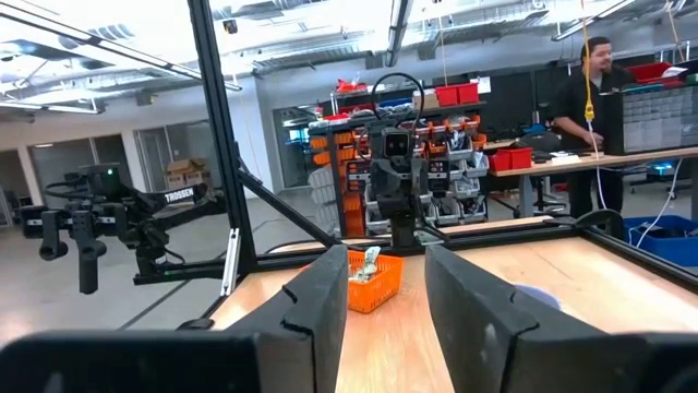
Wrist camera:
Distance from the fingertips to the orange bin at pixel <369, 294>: 0.439 meters.
